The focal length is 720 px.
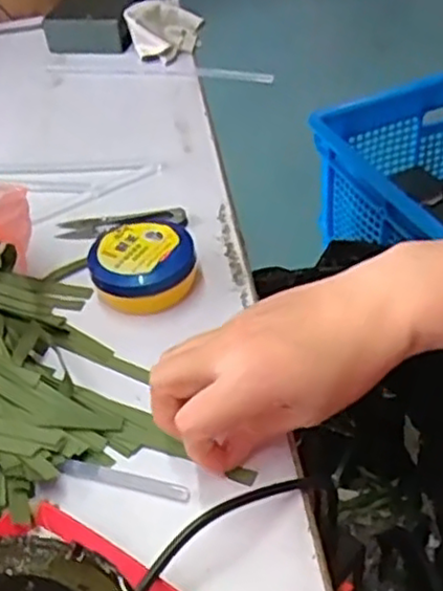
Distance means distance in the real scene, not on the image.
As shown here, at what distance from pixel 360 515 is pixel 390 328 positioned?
762mm

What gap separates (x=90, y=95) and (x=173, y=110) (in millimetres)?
97

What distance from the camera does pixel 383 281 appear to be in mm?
350

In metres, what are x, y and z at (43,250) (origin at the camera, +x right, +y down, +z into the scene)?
(-0.138, -0.034, 0.562)

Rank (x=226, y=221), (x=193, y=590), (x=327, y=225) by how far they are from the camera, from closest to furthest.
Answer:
(x=193, y=590)
(x=226, y=221)
(x=327, y=225)

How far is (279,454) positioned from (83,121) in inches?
17.16

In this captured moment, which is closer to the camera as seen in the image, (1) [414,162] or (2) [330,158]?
(2) [330,158]

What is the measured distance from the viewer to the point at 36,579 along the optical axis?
266 mm

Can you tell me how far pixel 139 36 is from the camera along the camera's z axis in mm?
793

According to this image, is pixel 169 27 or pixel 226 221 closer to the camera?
pixel 226 221

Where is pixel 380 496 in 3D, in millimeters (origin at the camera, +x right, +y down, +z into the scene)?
(244, 307, 1067)

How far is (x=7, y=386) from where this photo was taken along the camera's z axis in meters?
0.432

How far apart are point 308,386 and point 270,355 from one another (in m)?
0.024

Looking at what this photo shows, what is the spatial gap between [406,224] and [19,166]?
0.510 m

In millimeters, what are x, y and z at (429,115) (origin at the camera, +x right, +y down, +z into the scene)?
(346, -295, 1216)

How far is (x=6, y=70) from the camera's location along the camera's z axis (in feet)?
2.647

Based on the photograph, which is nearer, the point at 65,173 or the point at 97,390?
the point at 97,390

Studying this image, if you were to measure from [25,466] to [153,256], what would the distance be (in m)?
0.169

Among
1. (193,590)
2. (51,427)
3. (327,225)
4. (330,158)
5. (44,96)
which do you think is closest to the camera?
(193,590)

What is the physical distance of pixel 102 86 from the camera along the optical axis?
76.1 cm

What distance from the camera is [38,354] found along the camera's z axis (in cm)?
47.5

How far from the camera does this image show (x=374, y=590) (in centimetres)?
93.3

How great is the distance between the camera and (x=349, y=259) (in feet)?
3.172
